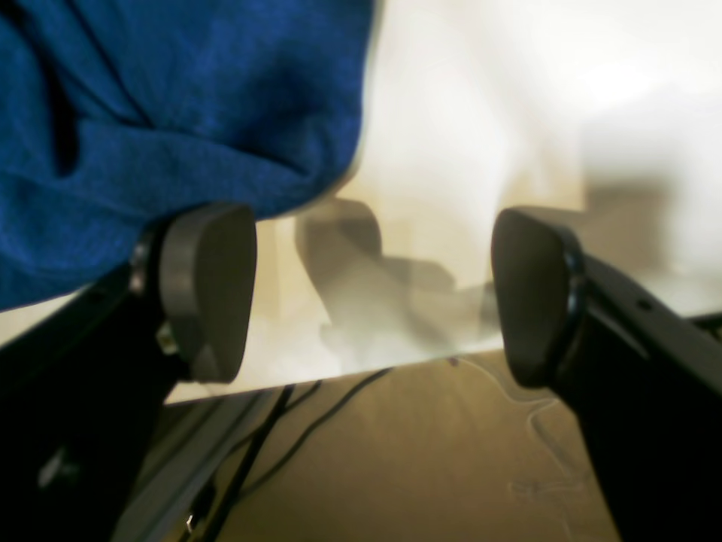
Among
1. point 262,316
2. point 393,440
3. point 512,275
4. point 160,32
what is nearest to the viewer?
point 512,275

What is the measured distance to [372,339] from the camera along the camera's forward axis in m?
0.149

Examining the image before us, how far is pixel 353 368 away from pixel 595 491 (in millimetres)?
1282

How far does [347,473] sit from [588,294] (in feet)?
5.176

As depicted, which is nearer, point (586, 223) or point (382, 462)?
point (586, 223)

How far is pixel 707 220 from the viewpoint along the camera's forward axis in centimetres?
9.6

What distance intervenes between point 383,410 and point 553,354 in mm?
1248

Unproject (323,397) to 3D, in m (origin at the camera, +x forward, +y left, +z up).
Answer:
(1.330, 0.119, -0.406)

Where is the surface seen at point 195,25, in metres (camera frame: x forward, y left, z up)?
(0.118, 0.047, 0.070)

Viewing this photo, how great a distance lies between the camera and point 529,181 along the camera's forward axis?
10.7cm

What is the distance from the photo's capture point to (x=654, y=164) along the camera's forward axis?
0.095m

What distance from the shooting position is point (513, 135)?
0.104 m

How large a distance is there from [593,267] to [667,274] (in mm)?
46

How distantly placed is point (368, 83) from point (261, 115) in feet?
0.112

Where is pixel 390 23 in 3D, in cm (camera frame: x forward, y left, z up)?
(10.3, -0.7, 6.2)

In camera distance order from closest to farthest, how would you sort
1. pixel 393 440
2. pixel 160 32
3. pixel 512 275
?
1. pixel 512 275
2. pixel 160 32
3. pixel 393 440

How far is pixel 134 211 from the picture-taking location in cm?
13.2

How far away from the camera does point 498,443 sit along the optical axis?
1.147 metres

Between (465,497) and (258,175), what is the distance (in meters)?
1.450

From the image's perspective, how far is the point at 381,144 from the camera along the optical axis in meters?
0.116

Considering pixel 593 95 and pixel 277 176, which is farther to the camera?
pixel 277 176

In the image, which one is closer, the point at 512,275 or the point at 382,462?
the point at 512,275

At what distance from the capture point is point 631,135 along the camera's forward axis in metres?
0.095
